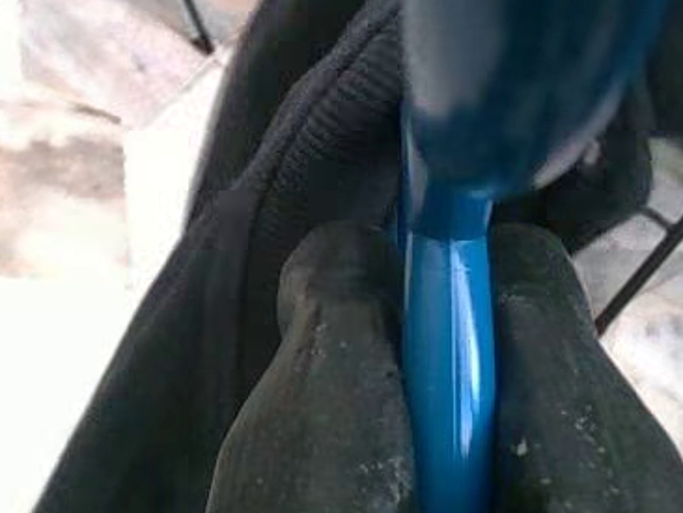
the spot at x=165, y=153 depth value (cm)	102.1
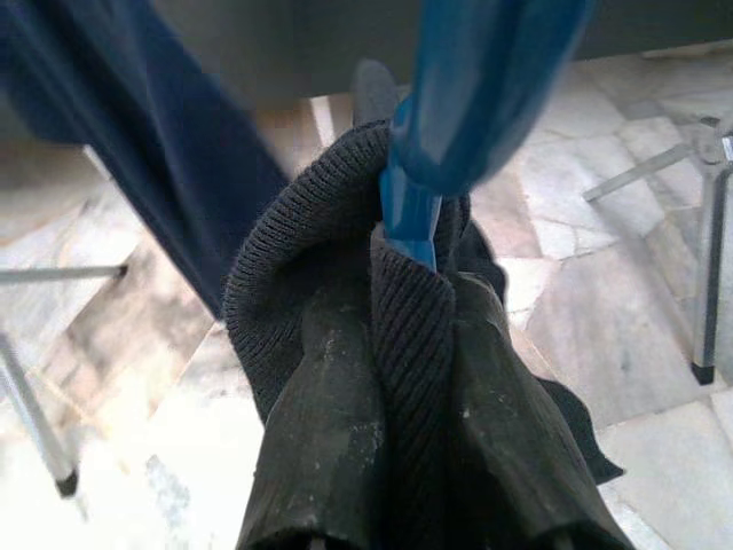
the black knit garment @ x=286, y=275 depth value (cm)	9.5
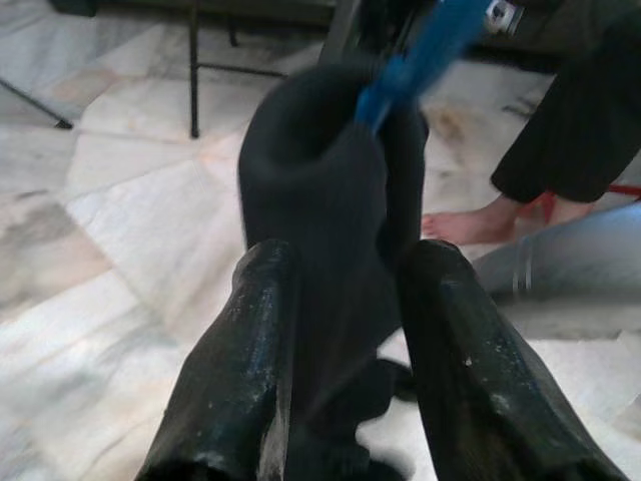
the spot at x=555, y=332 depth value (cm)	32.6
